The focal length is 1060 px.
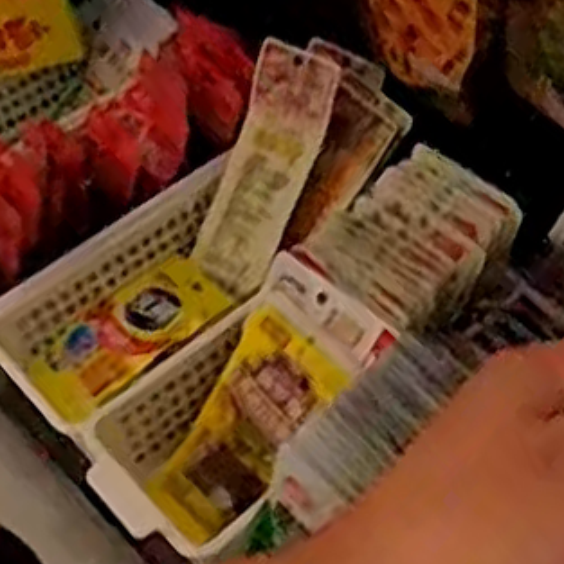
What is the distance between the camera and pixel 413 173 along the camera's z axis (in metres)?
0.72

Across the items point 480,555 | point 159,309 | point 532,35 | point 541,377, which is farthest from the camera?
point 159,309

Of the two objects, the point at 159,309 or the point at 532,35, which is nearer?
the point at 532,35

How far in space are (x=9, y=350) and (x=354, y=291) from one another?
10.09 inches

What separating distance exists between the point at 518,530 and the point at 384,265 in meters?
0.41

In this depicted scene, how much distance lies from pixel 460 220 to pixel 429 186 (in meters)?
0.04

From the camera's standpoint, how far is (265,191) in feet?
2.58

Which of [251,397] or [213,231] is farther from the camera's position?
[213,231]

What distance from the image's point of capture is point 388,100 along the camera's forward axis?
2.542 feet

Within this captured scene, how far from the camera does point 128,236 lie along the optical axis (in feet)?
2.58

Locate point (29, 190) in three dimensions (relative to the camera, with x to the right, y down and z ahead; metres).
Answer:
(-0.186, -0.068, 0.784)

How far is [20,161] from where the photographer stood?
79.4 cm

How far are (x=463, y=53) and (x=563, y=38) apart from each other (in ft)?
0.20

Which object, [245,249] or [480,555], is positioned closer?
[480,555]

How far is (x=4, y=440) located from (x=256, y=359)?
0.22 metres

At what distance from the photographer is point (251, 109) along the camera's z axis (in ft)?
2.58

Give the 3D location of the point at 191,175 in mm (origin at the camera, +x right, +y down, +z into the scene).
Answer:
(-68, -80, 803)

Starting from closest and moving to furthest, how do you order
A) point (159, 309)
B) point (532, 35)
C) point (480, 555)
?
point (480, 555)
point (532, 35)
point (159, 309)

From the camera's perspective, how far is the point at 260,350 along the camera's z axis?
0.68 m

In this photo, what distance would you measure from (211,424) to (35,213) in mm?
205

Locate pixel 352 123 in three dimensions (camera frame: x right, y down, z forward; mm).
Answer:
(51, -115, 770)

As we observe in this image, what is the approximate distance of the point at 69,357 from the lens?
77.9 centimetres

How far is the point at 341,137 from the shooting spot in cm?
77.1
